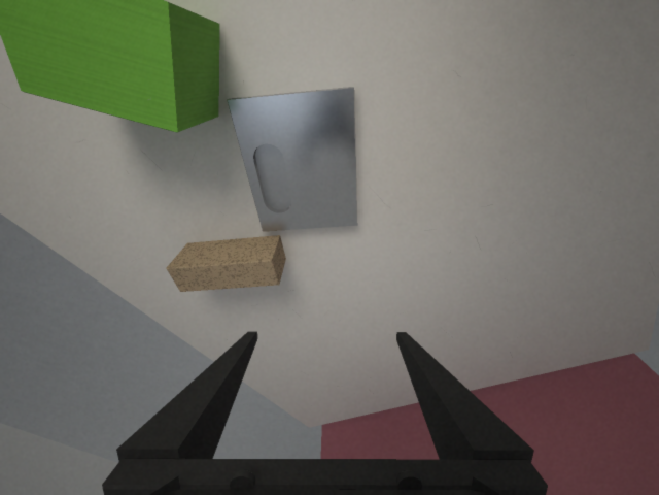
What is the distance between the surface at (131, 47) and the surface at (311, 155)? 0.115 m
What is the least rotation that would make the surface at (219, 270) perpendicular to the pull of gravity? 1 deg
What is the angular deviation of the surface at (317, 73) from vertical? 90 deg
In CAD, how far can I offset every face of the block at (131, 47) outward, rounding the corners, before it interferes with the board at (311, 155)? 0.008 m
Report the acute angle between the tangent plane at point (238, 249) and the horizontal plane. 90 deg
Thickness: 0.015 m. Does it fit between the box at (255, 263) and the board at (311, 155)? No
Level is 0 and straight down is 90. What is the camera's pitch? 55 deg
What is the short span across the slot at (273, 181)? 0.025 m
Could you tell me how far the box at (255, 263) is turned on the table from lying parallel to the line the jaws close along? 7 deg
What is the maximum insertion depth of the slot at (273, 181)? 0.006 m
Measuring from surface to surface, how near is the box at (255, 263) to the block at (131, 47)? 0.108 m
